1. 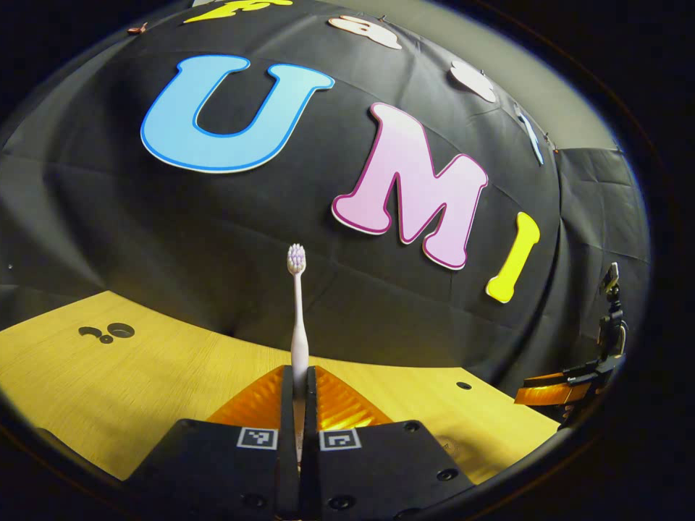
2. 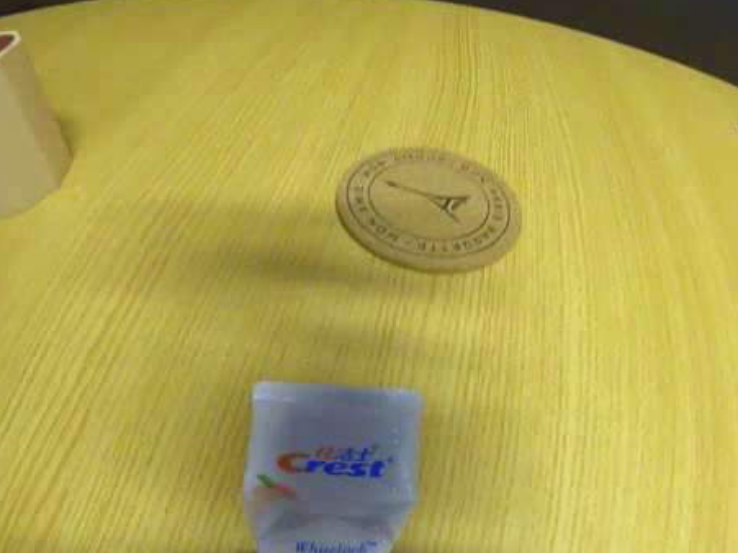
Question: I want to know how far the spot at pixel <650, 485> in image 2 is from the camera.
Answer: The depth is 17.0 cm.

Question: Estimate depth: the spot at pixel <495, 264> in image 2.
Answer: The camera is 24.0 cm from the spot at pixel <495, 264> in image 2.

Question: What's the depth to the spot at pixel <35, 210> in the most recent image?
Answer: Maybe 24.2 cm.

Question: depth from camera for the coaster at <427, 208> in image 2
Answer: Estimated at 25.5 cm.

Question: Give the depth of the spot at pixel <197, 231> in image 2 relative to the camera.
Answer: Maybe 23.8 cm.

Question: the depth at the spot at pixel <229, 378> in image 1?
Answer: Its depth is about 27.5 cm.

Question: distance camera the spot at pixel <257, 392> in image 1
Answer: Somewhere near 9.0 cm.

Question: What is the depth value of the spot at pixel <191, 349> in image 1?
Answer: Roughly 29.7 cm.

